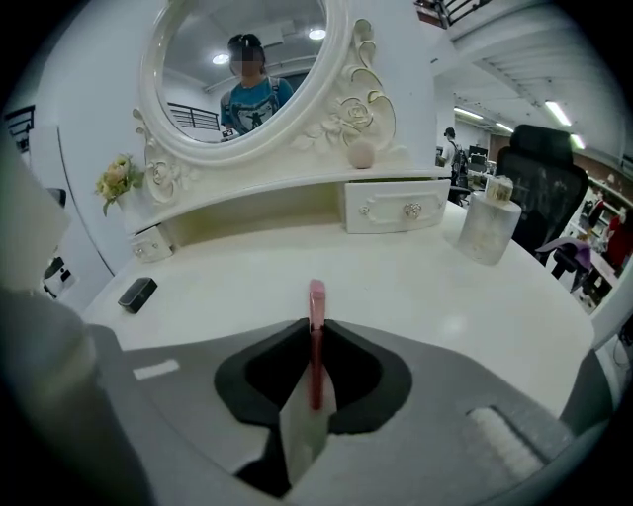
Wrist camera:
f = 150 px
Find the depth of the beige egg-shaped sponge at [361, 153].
From the viewpoint of this photo, the beige egg-shaped sponge at [361, 153] is 18.3 cm away.
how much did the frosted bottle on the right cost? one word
Unknown
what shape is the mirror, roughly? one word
Oval
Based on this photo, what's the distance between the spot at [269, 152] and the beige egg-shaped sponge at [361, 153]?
The direct distance between the spot at [269, 152] and the beige egg-shaped sponge at [361, 153] works out to 19.4 cm.
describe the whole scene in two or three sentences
A gripper is at a white vanity table with carved floral trim and a mirror, with a slim pink item at its jaws. A small black box, a frosted bottle, a beige egg-shaped item and some flowers are also on the vanity. Behind it is an office-like space with a black mesh chair, ceiling lights and a person in the background.
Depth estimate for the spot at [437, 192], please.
The camera is separated from the spot at [437, 192] by 17.7 cm.
